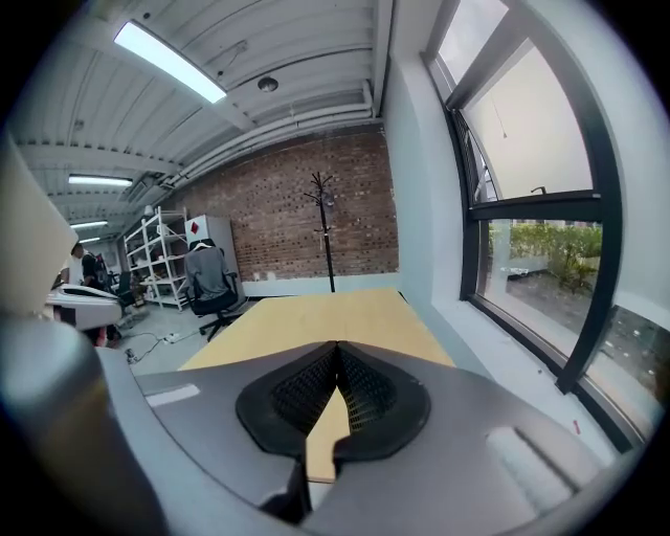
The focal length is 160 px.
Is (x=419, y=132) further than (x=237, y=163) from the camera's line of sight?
No

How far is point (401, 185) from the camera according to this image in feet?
5.165

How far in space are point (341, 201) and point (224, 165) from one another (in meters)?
2.257

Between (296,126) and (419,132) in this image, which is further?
(296,126)

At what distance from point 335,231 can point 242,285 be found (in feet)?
6.396

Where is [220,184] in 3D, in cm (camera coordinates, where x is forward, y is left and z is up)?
(227.6, 208.4, 141.3)

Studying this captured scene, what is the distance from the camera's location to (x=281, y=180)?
7.029 ft

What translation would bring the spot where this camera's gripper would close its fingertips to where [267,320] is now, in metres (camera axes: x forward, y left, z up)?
(0.382, 0.225, -0.142)

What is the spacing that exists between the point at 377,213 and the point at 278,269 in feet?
5.671

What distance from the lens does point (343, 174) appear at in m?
2.013

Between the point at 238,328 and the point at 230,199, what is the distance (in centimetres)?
272.3

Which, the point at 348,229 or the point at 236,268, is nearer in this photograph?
the point at 348,229

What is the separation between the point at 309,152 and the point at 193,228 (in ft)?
6.767

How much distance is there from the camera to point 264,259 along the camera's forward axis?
244.6cm

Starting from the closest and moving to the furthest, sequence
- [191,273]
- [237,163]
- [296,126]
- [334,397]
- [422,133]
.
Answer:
[334,397] → [422,133] → [191,273] → [296,126] → [237,163]

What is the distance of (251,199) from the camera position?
2259mm

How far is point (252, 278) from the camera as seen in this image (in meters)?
2.556

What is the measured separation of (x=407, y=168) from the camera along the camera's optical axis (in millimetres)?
1273

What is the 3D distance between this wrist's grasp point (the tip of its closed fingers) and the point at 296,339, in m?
0.319

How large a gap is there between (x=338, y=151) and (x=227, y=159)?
1870 millimetres

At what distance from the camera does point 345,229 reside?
7.136 feet

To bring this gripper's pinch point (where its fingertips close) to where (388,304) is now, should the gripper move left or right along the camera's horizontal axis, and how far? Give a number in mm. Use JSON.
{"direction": "right", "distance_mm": 182}

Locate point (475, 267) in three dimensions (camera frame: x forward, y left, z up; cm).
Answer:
(93.6, -102.8, -3.1)

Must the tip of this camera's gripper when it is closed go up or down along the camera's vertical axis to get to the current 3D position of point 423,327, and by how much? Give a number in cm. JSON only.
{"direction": "down", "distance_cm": 10.5}

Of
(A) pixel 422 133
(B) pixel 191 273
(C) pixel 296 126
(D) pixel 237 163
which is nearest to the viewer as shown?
(A) pixel 422 133

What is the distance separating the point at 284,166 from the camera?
2091mm

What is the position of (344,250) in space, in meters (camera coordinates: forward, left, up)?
(2.240, -0.124, 0.181)
